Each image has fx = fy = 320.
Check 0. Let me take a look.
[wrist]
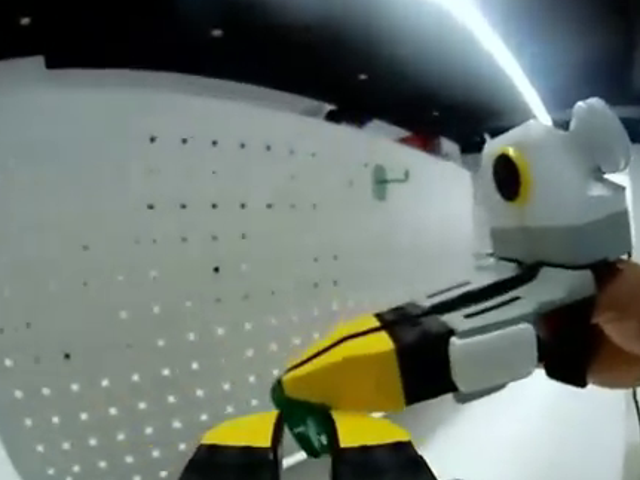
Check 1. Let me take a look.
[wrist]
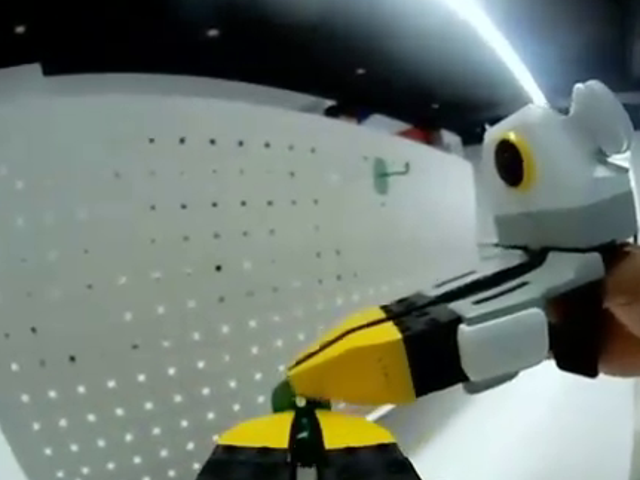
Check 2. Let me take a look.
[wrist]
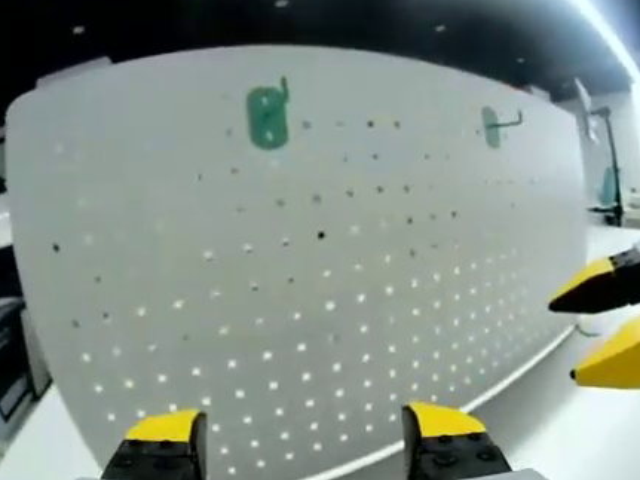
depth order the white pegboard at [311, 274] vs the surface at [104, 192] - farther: The white pegboard at [311, 274].
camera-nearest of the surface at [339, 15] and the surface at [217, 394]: The surface at [217, 394].
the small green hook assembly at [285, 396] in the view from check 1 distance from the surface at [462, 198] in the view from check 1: 50.6 centimetres.
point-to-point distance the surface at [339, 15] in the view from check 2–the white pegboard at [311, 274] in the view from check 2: 283.4 centimetres.
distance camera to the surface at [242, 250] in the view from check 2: 20.0 centimetres.
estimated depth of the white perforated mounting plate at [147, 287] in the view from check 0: 20.7 centimetres.
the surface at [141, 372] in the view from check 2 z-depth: 17.8 centimetres.
